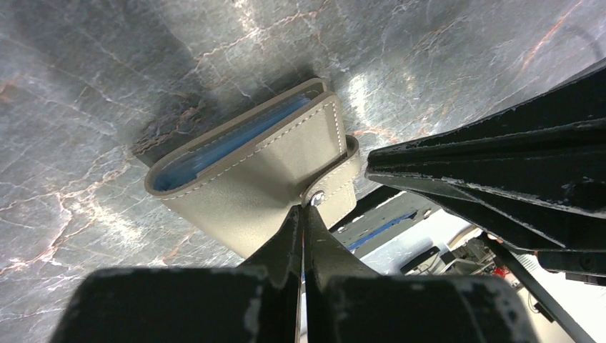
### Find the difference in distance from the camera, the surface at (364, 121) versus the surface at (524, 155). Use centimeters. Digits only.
6.2

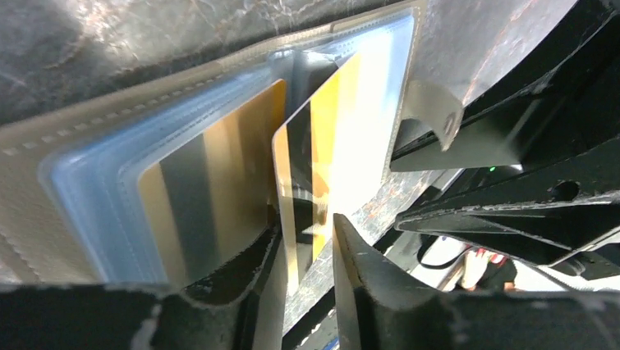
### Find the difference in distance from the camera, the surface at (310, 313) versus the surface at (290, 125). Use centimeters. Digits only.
14.4

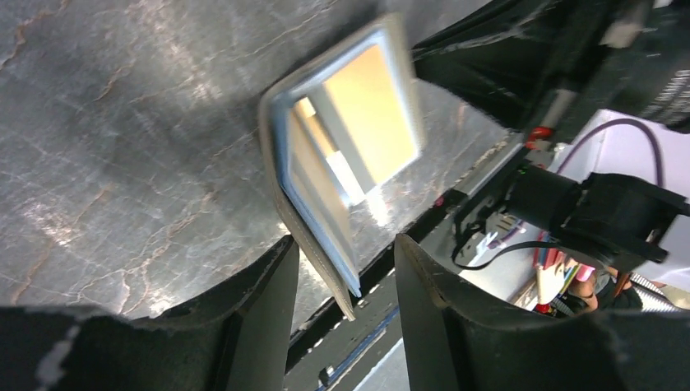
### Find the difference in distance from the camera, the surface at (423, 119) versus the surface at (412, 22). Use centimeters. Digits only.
4.6

